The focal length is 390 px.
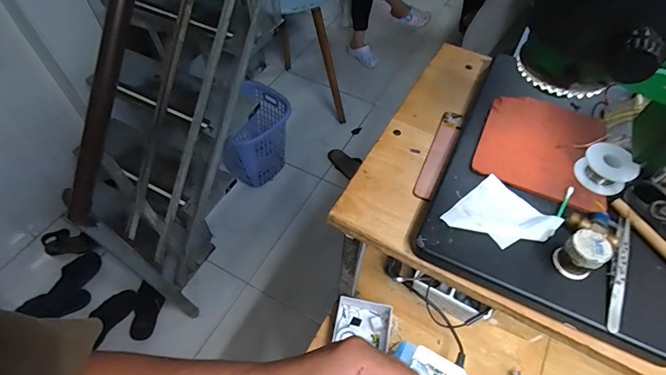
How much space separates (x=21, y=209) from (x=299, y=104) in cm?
126.9

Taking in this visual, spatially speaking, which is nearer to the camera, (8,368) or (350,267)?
(8,368)

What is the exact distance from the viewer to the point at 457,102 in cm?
55.4

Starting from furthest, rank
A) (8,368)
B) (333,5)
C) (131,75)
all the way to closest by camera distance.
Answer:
(333,5) > (131,75) > (8,368)

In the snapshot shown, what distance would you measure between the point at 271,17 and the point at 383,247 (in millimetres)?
919

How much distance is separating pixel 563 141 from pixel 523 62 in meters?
0.16

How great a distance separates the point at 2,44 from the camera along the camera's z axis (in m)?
1.15

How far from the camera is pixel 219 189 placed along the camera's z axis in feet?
4.29

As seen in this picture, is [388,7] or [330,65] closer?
[330,65]

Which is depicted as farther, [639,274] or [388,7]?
[388,7]

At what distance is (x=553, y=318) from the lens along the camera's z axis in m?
0.38

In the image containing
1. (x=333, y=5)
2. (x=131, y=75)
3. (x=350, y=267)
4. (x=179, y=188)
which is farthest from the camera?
(x=333, y=5)

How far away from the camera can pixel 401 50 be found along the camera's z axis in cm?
217.2

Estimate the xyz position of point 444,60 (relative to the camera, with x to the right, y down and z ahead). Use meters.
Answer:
(0.173, -0.198, 0.606)

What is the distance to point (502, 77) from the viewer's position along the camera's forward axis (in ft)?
1.76

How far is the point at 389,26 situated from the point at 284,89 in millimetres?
674

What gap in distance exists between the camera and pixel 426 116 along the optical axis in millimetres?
543

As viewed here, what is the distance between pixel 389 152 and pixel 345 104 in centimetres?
162.4

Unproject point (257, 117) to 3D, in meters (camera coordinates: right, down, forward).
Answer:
(-0.348, -0.319, 1.784)

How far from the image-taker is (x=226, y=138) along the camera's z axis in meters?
1.21

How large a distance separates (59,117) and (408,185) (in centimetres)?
149.5

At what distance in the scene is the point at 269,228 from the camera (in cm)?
173.4

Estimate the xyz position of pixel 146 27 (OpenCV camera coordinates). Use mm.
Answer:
(-706, -603, 1470)
